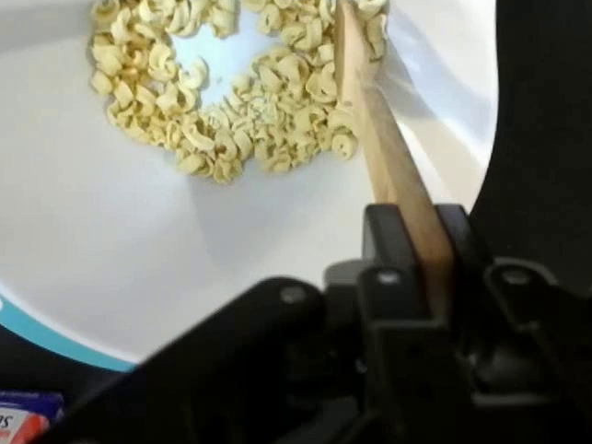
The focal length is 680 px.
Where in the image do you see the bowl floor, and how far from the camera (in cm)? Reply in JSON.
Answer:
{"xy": [225, 55], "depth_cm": 44.4}

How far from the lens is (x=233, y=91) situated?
0.45 m

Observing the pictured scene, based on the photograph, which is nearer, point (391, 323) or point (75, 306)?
point (391, 323)

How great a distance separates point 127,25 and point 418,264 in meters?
0.34

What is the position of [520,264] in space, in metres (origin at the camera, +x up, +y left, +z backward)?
(-0.008, -0.044, -0.132)

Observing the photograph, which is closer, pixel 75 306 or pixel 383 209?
pixel 383 209

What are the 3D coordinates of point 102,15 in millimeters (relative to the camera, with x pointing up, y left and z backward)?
(130, 121, -418)

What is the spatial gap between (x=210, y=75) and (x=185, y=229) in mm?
106

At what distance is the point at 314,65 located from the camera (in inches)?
17.19

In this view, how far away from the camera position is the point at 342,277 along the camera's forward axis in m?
0.14

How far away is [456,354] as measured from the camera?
9.9 centimetres

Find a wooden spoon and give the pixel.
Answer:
(388, 145)

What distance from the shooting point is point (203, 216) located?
1.542ft

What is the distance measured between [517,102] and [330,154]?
132 mm

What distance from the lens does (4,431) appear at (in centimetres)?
57.8

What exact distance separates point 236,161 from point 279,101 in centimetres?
5.4

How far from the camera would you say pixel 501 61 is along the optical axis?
17.54 inches

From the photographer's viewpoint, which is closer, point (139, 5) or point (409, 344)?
point (409, 344)

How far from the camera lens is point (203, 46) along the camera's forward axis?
0.44 m
